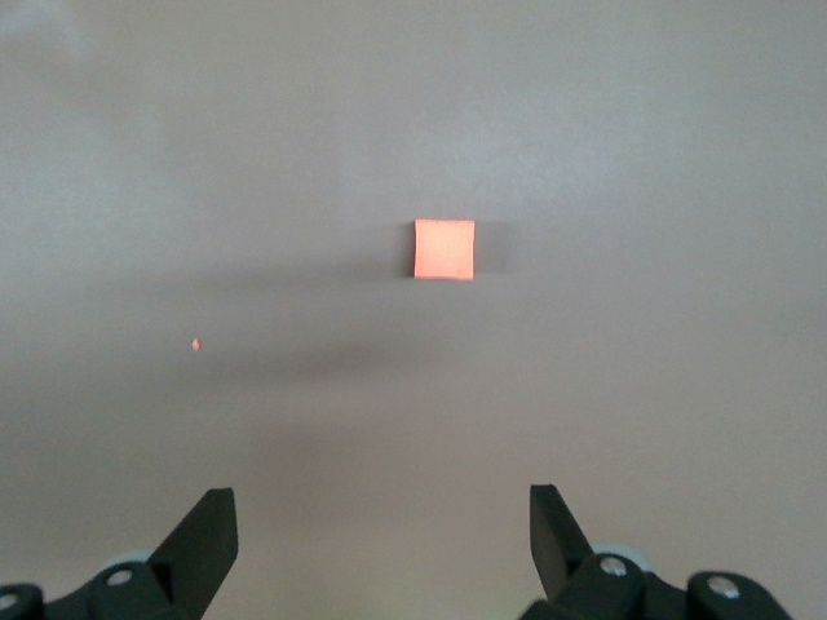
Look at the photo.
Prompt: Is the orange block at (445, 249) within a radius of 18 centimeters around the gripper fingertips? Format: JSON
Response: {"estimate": false}

